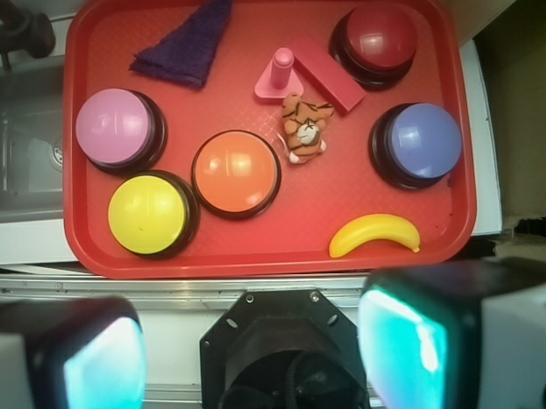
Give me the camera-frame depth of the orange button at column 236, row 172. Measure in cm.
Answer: 25.9 cm
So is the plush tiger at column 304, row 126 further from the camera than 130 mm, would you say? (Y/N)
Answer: Y
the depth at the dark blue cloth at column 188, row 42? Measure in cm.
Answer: 27.9 cm
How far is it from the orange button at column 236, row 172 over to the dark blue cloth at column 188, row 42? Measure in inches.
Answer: 5.6 in
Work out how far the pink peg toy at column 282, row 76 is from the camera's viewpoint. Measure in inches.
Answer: 10.3 in
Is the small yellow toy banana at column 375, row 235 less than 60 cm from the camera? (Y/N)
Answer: Y
